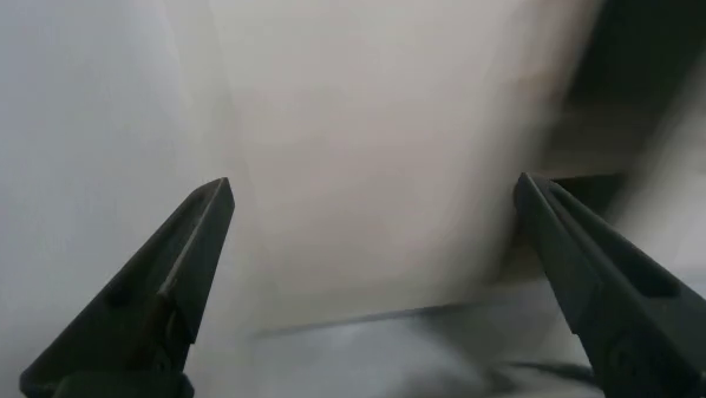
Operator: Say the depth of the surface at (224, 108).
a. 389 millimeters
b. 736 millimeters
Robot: a
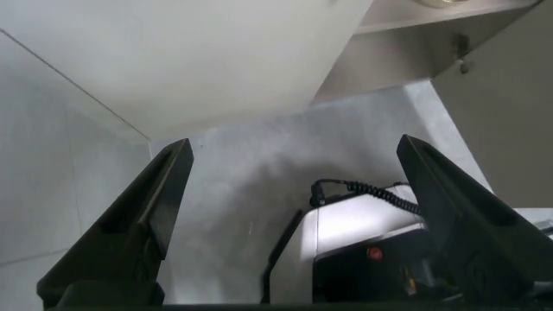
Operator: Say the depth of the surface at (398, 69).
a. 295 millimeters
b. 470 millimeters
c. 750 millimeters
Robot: c
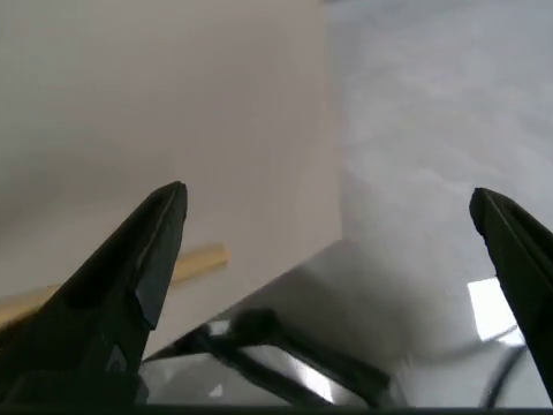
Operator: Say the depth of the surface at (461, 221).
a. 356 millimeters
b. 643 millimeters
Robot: b
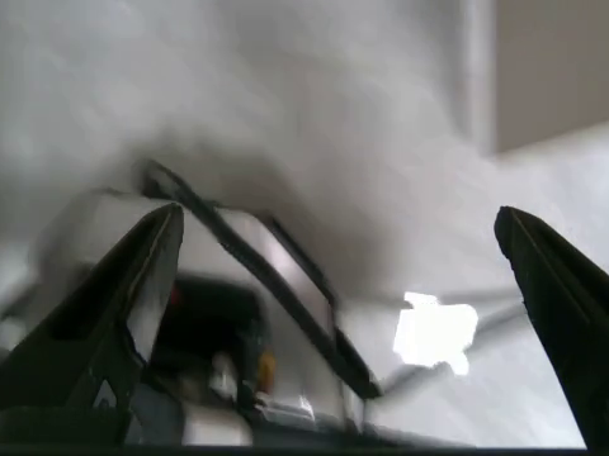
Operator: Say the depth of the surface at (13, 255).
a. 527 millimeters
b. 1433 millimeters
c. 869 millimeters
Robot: c
